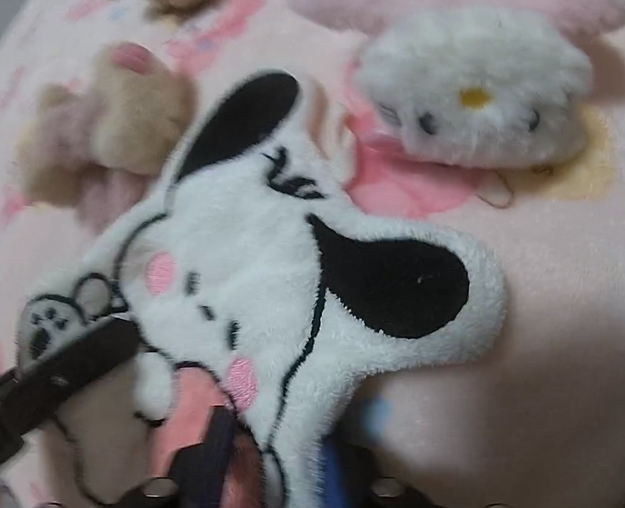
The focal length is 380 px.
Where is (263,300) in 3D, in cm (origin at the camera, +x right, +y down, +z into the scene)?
(-1.4, 1.4, 11.0)

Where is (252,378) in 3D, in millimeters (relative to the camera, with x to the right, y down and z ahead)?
(-17, 36, 105)

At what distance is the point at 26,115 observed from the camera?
0.846 feet

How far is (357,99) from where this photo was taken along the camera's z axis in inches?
4.97

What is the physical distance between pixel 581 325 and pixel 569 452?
0.03 m

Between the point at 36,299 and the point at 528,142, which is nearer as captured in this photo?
the point at 528,142

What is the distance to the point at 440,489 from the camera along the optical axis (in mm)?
85

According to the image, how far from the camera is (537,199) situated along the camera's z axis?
0.309 feet

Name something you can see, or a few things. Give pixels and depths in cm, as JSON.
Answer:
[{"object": "flat white plush dog", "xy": [307, 290], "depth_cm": 10.4}]

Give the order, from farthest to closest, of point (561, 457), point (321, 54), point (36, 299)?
point (321, 54), point (36, 299), point (561, 457)

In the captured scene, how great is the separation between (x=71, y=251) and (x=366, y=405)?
6.87 inches

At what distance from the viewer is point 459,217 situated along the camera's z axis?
10.3cm

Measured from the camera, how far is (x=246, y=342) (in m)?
0.11

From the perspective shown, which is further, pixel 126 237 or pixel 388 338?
pixel 126 237

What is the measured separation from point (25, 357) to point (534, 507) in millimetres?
175

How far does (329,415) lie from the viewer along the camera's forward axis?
9.4 centimetres

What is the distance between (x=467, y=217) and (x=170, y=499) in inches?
4.10

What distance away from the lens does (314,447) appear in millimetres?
92
